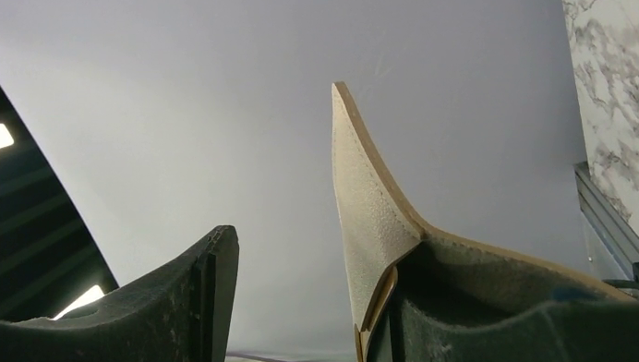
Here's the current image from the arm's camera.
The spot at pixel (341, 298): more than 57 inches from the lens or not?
nope
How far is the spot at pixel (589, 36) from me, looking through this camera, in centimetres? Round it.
approximately 36 centimetres
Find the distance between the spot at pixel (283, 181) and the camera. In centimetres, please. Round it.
approximately 66 centimetres
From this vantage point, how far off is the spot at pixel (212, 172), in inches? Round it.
approximately 27 inches
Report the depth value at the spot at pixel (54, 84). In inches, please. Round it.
approximately 28 inches
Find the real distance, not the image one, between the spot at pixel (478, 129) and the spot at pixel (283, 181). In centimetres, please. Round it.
approximately 31 centimetres
